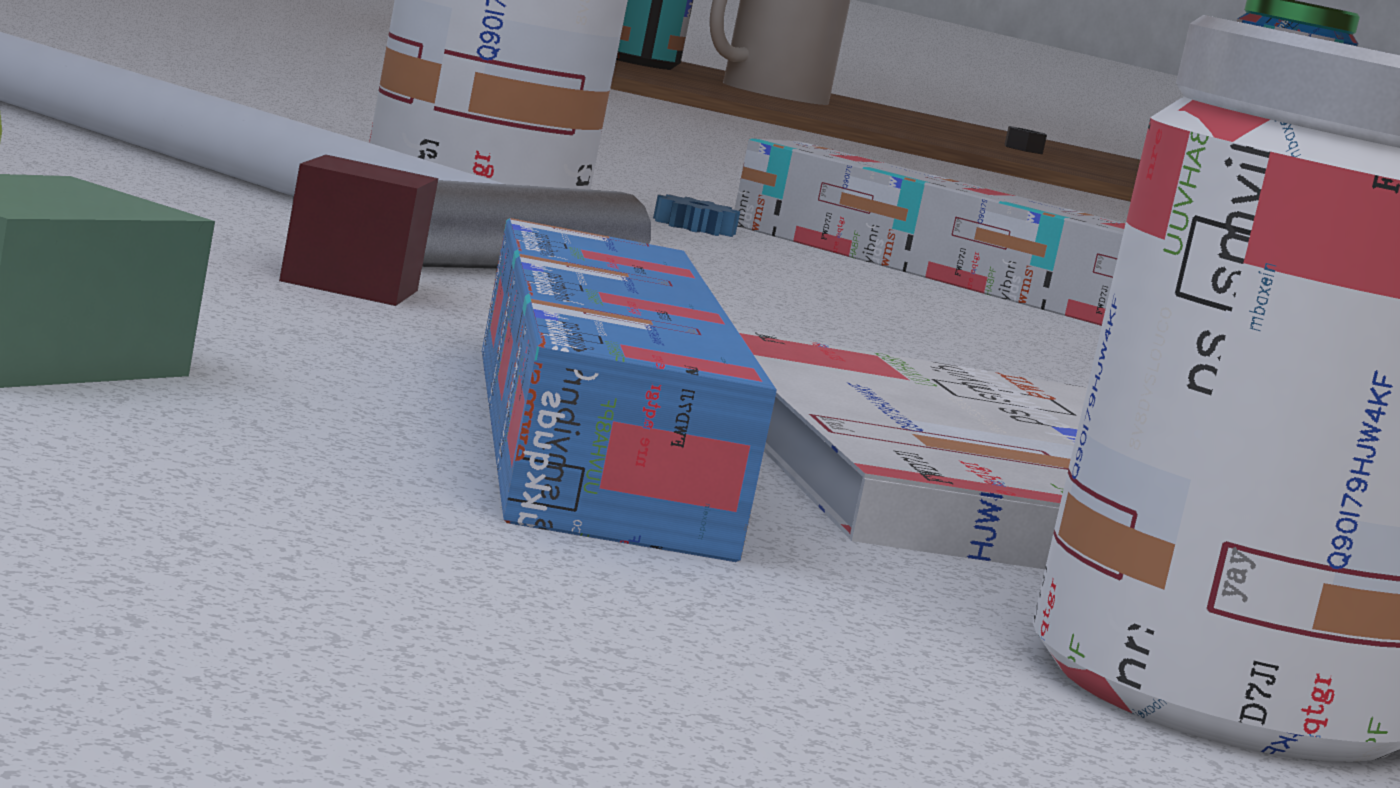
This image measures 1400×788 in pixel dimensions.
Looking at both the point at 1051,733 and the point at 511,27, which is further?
the point at 511,27

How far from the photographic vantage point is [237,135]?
90.5 centimetres

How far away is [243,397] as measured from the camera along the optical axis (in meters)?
0.58

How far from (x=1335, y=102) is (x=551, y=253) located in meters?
0.24

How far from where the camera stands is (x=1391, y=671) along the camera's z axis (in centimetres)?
46.0

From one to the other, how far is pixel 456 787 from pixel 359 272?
0.38 meters

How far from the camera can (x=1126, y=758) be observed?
1.455 feet

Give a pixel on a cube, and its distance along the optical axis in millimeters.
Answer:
[358,229], 731 millimeters

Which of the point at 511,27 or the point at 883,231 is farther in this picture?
the point at 883,231

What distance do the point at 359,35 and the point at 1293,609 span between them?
1331mm

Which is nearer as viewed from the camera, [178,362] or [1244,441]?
[1244,441]

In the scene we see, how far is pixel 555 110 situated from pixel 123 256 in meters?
0.38

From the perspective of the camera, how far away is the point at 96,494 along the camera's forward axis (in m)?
0.48

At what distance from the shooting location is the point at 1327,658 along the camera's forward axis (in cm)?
45.5

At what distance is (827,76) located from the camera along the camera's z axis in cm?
183.4

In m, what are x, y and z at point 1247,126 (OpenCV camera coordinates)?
(0.094, -0.046, 0.453)

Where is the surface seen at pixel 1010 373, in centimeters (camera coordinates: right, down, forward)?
(9.9, -0.7, 84.3)

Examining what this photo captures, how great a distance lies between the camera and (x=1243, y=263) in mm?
450
